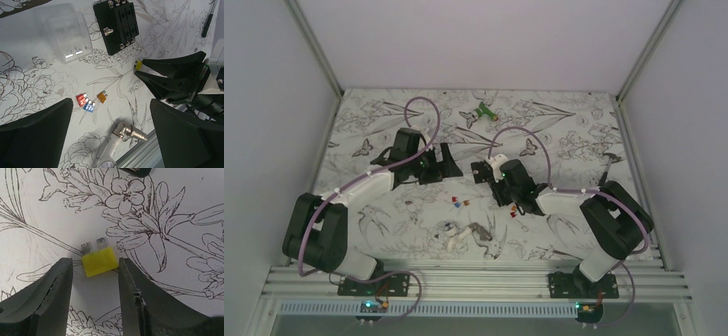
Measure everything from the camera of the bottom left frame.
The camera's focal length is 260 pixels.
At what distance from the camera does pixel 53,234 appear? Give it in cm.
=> 15.0 cm
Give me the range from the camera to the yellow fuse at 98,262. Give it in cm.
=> 15.1 cm
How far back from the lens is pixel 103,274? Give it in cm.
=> 15.5 cm
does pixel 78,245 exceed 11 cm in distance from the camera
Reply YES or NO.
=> YES
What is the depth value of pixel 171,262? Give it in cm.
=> 15.6 cm
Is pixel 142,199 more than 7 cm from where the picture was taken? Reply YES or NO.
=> YES
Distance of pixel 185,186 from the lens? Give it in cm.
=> 14.9 cm
